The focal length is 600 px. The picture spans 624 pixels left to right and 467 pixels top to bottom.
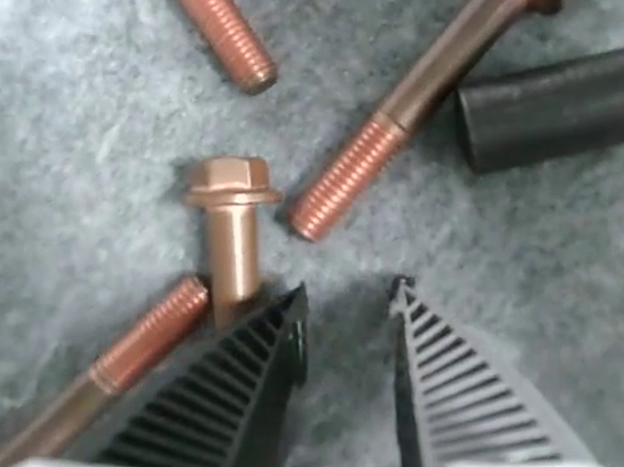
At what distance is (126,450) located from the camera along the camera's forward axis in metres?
0.09

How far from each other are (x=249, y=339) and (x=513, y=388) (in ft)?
0.16

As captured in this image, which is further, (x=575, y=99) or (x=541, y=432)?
(x=575, y=99)

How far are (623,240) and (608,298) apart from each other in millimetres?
12

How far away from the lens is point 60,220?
139 mm

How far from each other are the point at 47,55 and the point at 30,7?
12 mm

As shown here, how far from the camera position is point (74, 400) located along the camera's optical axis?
131 mm

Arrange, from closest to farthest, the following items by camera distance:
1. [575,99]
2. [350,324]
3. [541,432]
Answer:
1. [541,432]
2. [575,99]
3. [350,324]

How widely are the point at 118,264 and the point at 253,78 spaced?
51 mm

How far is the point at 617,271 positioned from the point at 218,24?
9.7cm

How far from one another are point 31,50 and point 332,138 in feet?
0.24

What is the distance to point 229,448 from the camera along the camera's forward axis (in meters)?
0.09

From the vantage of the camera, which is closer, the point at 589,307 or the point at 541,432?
the point at 541,432

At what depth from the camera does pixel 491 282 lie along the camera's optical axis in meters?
0.12

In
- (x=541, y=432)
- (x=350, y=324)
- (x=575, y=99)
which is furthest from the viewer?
(x=350, y=324)

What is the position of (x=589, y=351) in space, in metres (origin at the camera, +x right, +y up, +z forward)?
(0.056, -0.024, 0.121)

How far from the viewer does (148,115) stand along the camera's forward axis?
0.447ft

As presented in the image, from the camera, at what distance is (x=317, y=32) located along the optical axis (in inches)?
5.15

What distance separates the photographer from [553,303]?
12.3 cm

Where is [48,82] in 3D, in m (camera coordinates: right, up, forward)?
(-0.061, 0.035, 0.140)

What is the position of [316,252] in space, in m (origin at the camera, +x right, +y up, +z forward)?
(0.001, -0.004, 0.130)

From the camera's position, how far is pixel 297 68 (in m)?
0.13
